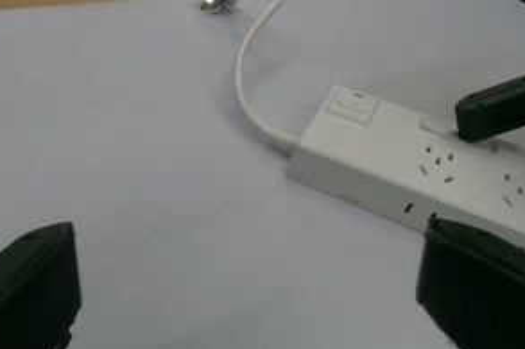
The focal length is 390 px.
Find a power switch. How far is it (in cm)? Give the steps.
Position in the image: (352, 104)
Endpoints: (332, 98), (372, 112)
Apparent size = √((372 − 332)² + (112 − 98)²) = 42 px
True size ≈ 2.7 cm
Depth = focal length × true size ÷ apparent size = 390 × 2.7 ÷ 42 = 25.1 cm
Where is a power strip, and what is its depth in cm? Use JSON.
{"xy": [377, 154], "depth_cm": 22.0}
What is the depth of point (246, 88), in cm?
30.3
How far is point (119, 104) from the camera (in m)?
0.271
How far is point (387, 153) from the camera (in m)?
0.222
